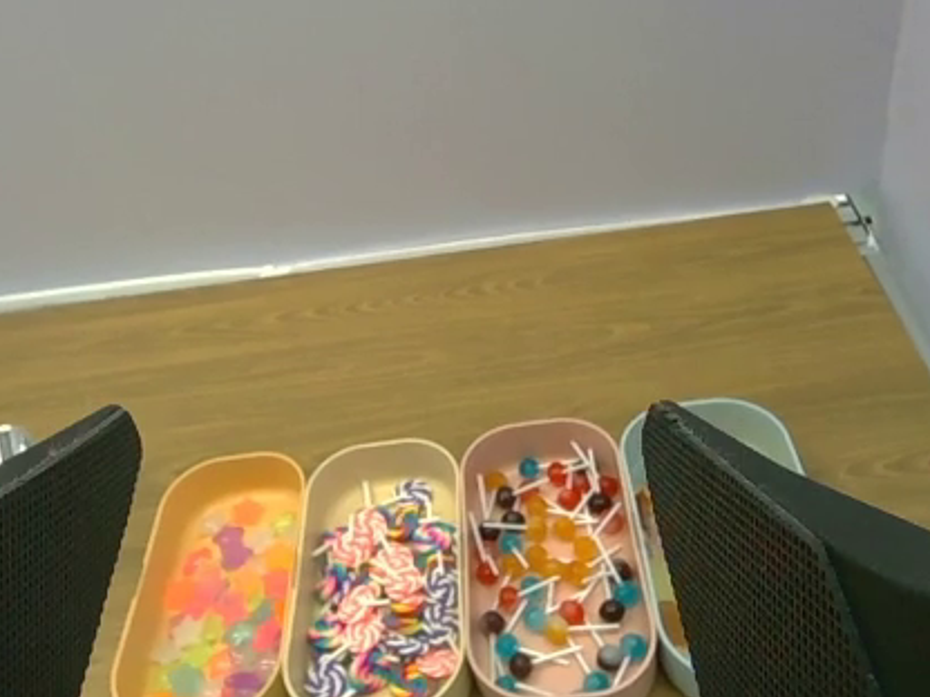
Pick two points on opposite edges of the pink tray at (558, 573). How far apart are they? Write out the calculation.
Physical span ≈ 10.6 cm
Edge pixels: (466, 580), (645, 567)
Span in pixels = √((645 − 466)² + (580 − 567)²) = 179 px
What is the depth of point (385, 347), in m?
0.736
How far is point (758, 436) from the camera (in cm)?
56.1
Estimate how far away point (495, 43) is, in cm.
71.7
